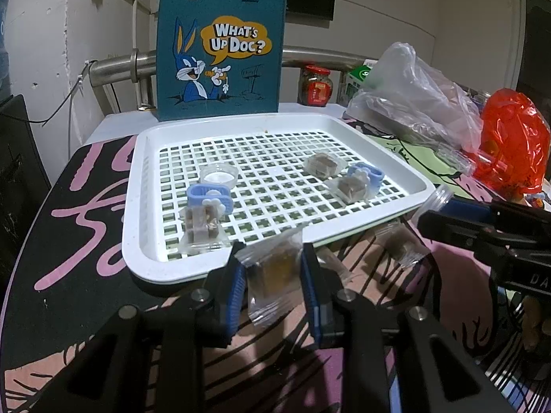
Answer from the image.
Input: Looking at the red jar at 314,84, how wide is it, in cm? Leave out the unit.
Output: 8.4
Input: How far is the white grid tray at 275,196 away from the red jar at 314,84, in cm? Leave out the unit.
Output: 41.7
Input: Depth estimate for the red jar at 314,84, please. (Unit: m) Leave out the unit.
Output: 0.552
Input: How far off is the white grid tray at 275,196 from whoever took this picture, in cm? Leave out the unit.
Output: 24.1
